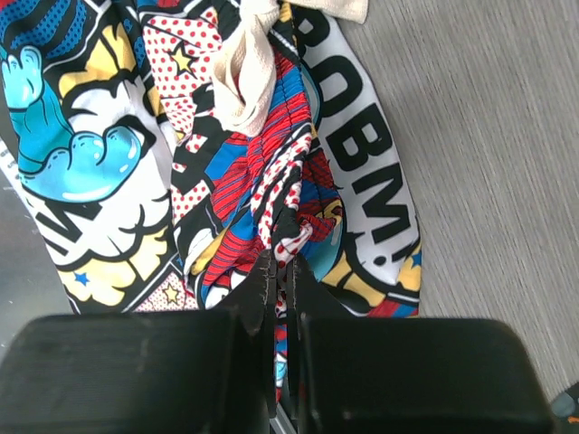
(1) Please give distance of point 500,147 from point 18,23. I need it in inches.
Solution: 11.6 in.
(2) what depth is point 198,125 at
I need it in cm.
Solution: 20.1 cm.
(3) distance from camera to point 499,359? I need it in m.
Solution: 0.031 m.
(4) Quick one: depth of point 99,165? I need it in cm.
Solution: 22.2 cm.
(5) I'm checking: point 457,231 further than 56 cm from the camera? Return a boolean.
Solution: False
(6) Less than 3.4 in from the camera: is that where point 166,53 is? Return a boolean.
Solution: False
